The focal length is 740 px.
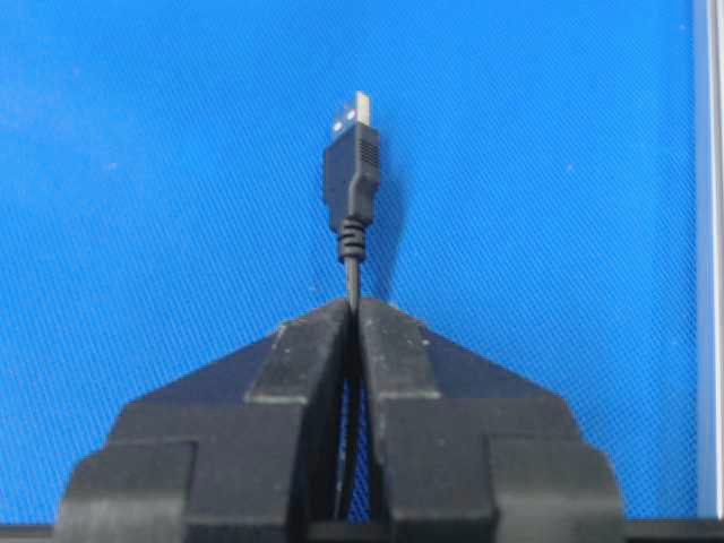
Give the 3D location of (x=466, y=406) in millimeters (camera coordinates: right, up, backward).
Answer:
(12, -13, -79)

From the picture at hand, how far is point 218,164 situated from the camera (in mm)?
190

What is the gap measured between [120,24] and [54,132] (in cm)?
4.1

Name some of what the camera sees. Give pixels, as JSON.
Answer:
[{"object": "wire", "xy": [352, 192]}]

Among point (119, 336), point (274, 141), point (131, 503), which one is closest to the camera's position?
point (131, 503)

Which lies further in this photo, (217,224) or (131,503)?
(217,224)

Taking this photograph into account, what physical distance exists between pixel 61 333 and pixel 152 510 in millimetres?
114

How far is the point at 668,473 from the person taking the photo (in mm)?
159

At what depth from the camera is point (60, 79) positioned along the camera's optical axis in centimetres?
20.0

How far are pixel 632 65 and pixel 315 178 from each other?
99mm

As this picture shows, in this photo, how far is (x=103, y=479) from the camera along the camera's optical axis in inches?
2.66

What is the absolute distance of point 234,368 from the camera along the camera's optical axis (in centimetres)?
9.7

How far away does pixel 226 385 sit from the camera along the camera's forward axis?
88mm

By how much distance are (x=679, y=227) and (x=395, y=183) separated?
0.07 m

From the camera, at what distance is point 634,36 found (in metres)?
0.21

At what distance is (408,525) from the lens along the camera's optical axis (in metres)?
0.06

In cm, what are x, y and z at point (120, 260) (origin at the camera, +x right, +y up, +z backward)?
(-5.7, 0.5, -17.6)

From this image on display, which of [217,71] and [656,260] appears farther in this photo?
[217,71]
